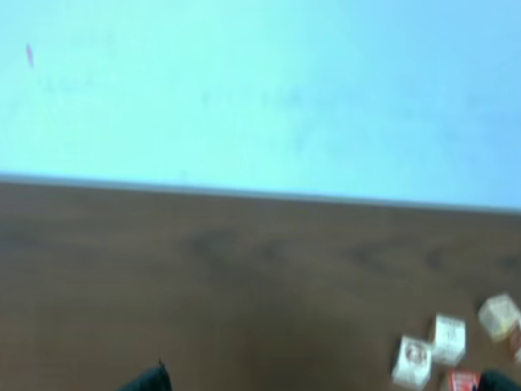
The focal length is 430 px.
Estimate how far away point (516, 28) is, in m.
0.430
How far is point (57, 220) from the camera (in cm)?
50.3
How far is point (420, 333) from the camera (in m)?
0.461
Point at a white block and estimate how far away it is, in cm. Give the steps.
Location: (410, 373)
Endpoints: (407, 385), (420, 341)
Size in the image = √((420 - 407)² + (385 - 341)²) = 46 px
Real size ≈ 4.6 cm
Distance = focal length · real size / size in the image = 430 · 4.6 / 46 = 43.0 cm
